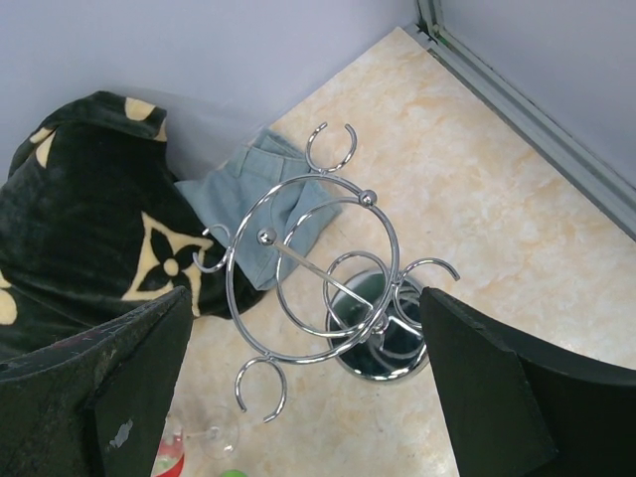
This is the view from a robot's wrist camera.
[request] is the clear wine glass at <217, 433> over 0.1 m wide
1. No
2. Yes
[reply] 1
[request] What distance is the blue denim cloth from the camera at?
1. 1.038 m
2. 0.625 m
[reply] 2
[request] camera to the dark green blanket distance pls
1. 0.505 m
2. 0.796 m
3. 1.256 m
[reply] 1
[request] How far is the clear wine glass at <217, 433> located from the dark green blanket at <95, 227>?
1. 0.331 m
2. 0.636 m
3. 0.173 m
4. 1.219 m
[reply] 1
